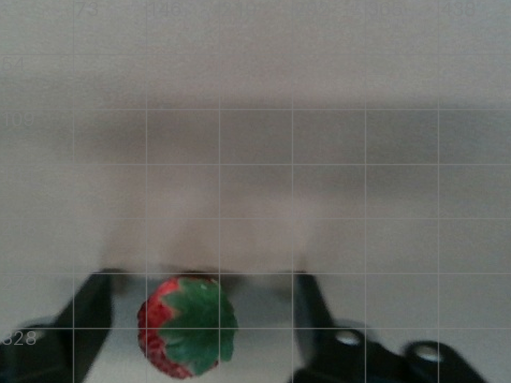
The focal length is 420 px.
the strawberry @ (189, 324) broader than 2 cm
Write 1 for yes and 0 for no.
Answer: 1
